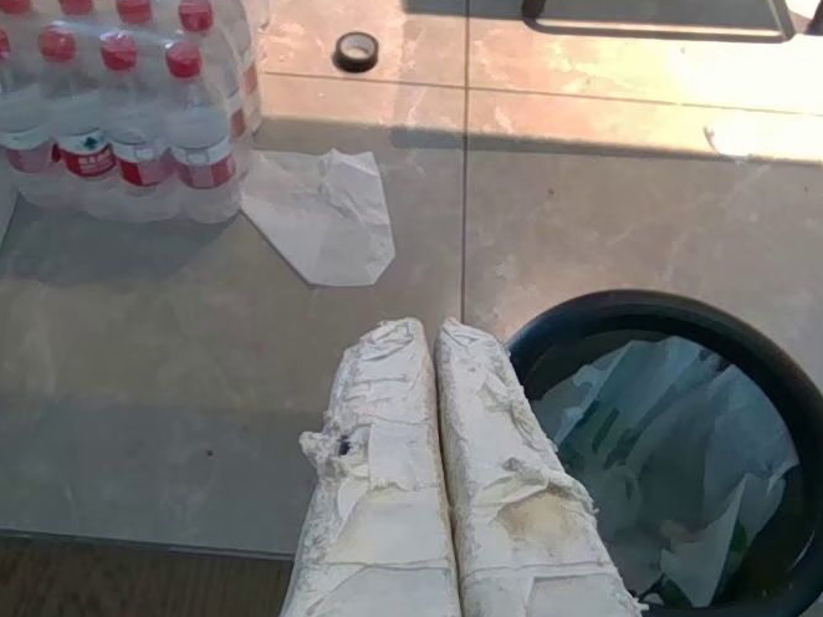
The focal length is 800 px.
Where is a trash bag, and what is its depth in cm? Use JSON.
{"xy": [680, 453], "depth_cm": 54.0}
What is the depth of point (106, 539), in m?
0.749
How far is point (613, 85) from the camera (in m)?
1.045
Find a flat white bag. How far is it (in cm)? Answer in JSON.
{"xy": [327, 210], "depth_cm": 93.5}
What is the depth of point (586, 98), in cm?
103.1
